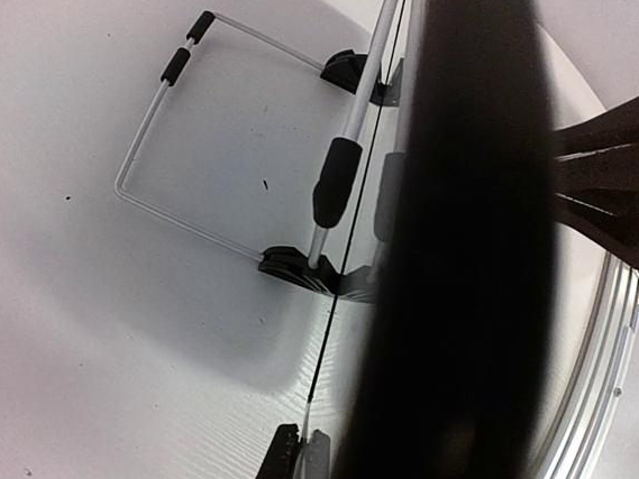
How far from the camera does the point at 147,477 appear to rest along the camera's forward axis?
174mm

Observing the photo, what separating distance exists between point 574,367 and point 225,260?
0.35m

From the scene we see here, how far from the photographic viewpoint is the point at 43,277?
0.18 metres

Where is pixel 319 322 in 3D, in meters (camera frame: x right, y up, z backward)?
(0.000, -0.051, -0.233)

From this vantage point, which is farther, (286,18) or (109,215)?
(286,18)

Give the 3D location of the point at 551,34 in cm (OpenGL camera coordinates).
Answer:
(37.3, 32.8, -47.4)

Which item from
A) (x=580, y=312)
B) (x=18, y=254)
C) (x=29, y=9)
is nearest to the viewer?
(x=18, y=254)

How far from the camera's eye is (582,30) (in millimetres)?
439

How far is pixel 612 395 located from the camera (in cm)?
31.8

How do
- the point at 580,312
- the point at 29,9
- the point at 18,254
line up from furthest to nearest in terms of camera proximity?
the point at 580,312, the point at 29,9, the point at 18,254

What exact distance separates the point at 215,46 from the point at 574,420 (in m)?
0.46

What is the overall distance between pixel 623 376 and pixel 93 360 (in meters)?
0.52

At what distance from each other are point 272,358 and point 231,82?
18.7cm

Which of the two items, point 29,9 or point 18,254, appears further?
point 29,9

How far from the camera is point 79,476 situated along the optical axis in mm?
159

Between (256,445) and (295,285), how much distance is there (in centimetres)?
10.1

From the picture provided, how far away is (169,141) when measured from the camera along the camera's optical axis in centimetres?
22.4

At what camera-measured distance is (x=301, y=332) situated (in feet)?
0.74

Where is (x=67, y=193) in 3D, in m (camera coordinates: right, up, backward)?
(-0.150, 0.028, -0.194)

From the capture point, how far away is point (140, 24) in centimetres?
23.4

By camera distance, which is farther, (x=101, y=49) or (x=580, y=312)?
(x=580, y=312)

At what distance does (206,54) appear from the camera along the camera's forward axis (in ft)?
0.81

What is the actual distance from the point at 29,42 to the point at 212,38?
0.14 m
